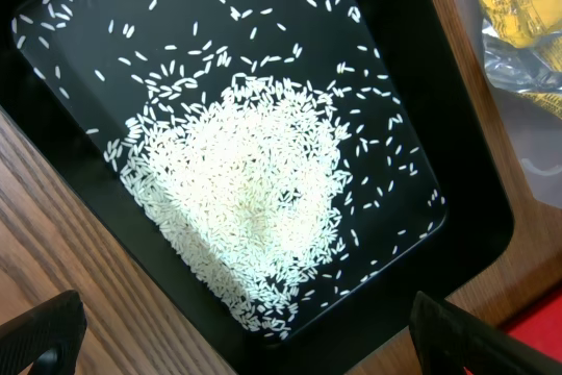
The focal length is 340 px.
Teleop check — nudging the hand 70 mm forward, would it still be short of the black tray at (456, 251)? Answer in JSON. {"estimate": true}
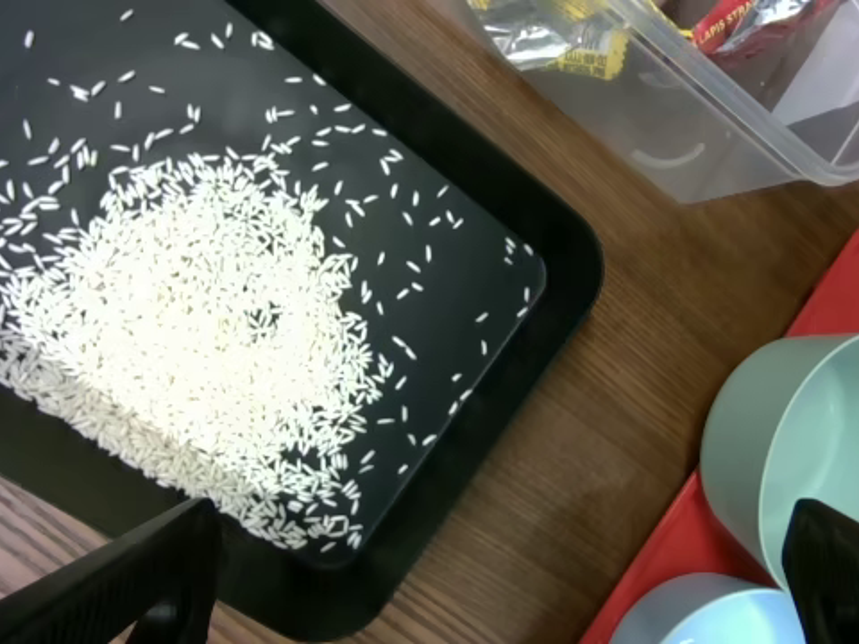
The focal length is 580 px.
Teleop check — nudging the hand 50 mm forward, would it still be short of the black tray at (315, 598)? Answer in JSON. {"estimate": true}
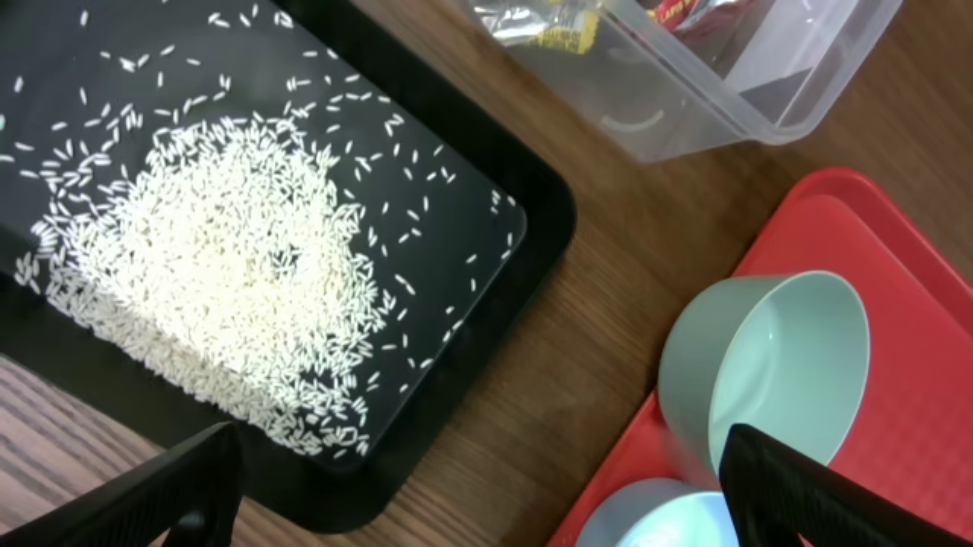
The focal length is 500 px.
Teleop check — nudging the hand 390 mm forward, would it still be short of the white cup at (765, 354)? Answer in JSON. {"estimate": false}
